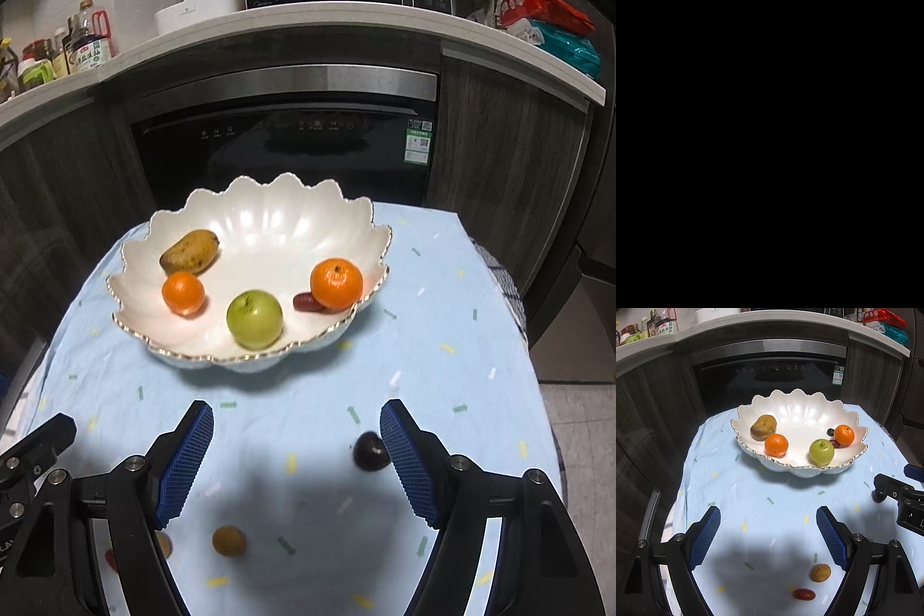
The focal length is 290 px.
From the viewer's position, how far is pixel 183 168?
526 millimetres

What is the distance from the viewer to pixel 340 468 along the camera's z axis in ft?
0.613

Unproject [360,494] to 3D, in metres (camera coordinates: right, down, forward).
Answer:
(0.038, 0.128, 0.173)

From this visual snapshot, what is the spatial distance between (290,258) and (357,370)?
15.9cm

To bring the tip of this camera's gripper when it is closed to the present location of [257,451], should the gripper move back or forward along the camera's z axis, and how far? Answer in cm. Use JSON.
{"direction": "forward", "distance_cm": 7.1}

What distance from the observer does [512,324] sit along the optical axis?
0.255 metres

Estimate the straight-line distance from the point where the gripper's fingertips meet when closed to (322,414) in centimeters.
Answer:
9.9

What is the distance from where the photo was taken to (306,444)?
20.1cm

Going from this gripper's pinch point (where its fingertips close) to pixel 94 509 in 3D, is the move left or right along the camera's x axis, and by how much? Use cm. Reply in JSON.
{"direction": "left", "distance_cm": 5.3}

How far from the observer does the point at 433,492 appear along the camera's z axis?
0.062 meters

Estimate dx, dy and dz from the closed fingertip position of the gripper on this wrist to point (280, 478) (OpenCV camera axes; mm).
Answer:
(-14, 77, 57)

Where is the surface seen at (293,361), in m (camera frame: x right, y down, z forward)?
(-0.012, 0.047, 0.252)

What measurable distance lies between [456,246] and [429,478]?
1.140 ft

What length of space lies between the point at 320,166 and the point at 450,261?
30.3cm

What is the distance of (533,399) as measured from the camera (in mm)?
198

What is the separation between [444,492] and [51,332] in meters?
0.589

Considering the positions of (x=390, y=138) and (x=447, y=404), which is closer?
(x=447, y=404)

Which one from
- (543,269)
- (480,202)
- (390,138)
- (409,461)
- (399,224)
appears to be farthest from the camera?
(543,269)

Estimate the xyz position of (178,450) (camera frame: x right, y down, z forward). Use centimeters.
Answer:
(-3.9, 4.3, 7.6)

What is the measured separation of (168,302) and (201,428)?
0.198 metres

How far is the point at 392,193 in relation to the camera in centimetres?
51.1

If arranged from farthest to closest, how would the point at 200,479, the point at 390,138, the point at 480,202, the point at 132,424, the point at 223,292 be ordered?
the point at 480,202, the point at 390,138, the point at 223,292, the point at 132,424, the point at 200,479

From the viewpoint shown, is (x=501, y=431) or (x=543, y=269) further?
(x=543, y=269)

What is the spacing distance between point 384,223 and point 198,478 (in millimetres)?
376

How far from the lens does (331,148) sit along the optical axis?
46.6 cm

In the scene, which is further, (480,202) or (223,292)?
(480,202)

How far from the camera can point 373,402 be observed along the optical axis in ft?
0.727
